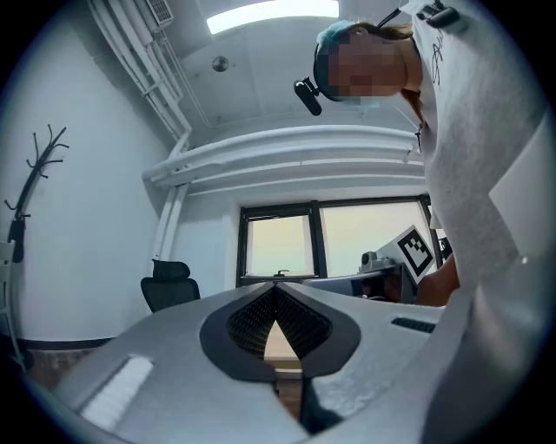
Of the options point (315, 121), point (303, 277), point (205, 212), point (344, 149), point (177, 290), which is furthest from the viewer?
point (315, 121)

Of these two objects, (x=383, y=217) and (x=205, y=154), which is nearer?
(x=205, y=154)

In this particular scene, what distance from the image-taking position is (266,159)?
1172mm

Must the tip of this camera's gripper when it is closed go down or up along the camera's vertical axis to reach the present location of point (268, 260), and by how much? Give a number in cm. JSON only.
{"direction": "down", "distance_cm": 43.7}

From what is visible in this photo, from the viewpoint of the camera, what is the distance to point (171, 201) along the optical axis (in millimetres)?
1325

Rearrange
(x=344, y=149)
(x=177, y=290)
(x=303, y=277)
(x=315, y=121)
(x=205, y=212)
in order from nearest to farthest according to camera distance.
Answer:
(x=177, y=290) → (x=344, y=149) → (x=303, y=277) → (x=205, y=212) → (x=315, y=121)

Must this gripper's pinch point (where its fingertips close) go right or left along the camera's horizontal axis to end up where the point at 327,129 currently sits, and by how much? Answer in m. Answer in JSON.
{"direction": "right", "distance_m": 0.413}

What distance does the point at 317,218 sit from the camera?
4.821 feet

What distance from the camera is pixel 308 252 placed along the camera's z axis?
1421 mm

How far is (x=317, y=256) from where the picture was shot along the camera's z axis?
1319 mm

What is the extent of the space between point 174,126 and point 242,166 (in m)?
1.29

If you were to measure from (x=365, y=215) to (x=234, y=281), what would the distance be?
1.74 metres

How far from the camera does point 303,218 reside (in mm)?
1574

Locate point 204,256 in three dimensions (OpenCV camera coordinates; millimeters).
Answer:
(-743, 399, 1252)

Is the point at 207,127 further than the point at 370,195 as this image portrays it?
Yes

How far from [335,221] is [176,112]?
2.44 meters

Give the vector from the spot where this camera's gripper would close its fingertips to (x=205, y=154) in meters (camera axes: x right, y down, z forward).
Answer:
(-0.655, -0.644, 0.953)

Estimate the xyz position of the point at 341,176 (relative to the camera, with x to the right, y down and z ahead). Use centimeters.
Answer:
(74.2, -47.1, 134.2)

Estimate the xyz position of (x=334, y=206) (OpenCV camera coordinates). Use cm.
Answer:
(74.9, -14.7, 157.0)

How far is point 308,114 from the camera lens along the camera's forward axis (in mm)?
1644

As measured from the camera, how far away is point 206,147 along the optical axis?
3.409 feet

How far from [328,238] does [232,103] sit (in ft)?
7.87

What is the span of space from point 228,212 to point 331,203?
1.22m

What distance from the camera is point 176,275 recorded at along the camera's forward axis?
0.84 metres

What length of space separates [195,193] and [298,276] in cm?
165.0

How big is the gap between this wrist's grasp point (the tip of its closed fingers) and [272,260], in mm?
1427

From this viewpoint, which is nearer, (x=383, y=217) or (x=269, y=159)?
(x=269, y=159)
